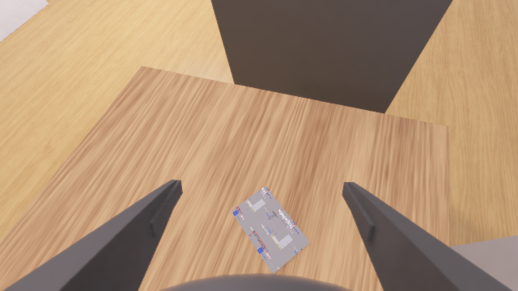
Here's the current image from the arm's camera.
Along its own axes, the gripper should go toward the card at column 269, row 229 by 0.01m right and 0.13m down.
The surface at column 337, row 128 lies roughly 0.24m from the fingertips.
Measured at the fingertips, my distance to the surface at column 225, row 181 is 0.20m.
